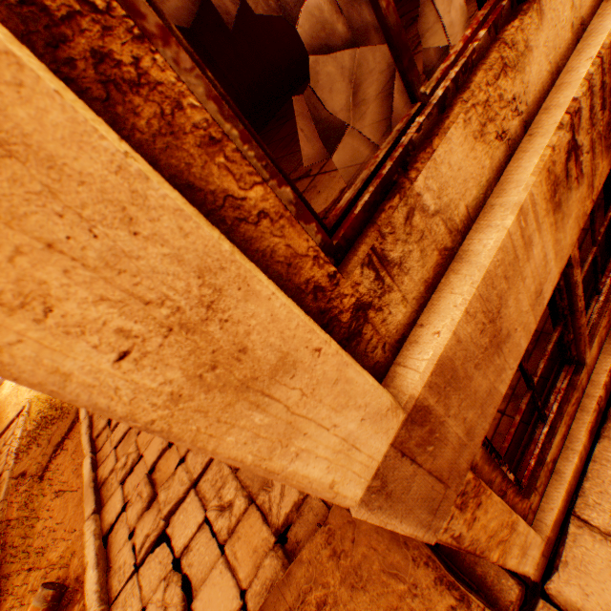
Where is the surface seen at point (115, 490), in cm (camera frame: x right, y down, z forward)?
(-486, 473, 783)

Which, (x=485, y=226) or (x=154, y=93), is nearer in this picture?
(x=154, y=93)

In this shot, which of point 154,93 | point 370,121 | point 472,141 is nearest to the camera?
point 154,93

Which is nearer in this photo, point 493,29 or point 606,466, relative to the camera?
point 493,29

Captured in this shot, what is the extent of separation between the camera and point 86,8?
440 mm

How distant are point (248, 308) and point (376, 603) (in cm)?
398

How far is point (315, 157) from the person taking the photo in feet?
9.90

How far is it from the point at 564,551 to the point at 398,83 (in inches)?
181

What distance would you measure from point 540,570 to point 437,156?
3909 mm

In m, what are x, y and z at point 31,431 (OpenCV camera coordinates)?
(-14.13, 6.53, 15.78)

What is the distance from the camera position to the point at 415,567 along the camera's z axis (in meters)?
3.03

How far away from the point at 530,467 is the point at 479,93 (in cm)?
297

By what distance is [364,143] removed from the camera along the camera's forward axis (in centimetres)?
248

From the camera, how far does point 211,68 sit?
7.70 m

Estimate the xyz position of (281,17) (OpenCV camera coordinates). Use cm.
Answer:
(-65, -764, 811)

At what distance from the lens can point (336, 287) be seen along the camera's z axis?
0.83m

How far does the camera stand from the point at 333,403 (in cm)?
73

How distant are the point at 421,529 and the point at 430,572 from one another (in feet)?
8.66

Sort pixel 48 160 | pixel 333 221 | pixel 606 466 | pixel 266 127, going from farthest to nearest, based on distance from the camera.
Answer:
pixel 266 127, pixel 606 466, pixel 333 221, pixel 48 160

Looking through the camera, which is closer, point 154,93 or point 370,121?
point 154,93

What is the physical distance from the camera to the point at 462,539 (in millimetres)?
1439

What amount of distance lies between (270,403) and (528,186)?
4.08 feet

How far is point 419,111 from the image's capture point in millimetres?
1014
